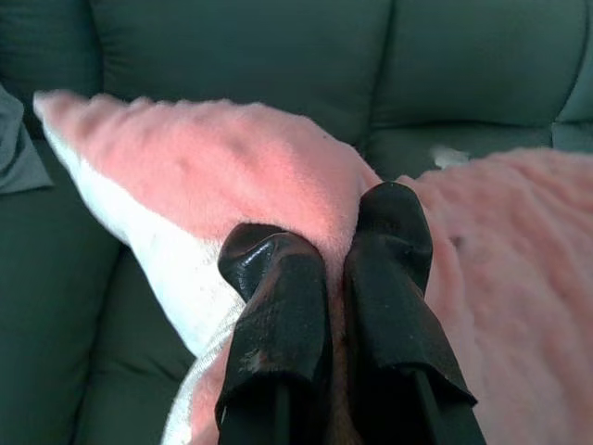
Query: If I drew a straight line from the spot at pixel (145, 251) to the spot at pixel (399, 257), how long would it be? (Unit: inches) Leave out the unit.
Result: 3.9
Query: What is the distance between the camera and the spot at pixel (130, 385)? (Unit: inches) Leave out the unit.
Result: 17.1
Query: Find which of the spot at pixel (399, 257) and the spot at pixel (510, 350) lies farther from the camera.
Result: spot at pixel (510, 350)
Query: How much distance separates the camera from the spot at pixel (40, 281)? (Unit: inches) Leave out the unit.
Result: 16.5
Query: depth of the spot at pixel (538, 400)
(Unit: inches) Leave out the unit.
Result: 4.2
